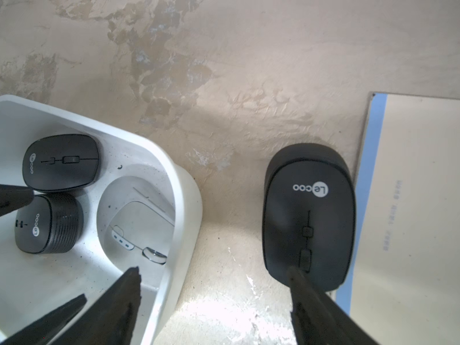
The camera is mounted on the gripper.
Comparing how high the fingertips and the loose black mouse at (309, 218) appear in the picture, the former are lower.
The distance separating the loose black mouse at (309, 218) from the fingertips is 7.2 centimeters.
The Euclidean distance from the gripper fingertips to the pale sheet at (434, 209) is 15.1 centimeters.
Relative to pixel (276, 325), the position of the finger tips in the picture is higher.
